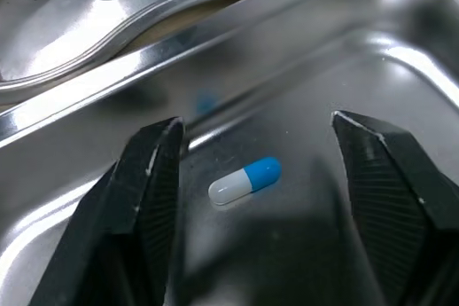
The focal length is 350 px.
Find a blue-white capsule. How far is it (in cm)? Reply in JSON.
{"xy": [261, 173], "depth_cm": 11.0}
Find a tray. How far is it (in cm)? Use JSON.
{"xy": [397, 40], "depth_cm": 12.6}
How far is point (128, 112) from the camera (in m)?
0.11
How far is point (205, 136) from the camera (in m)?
0.12
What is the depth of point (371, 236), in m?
0.08
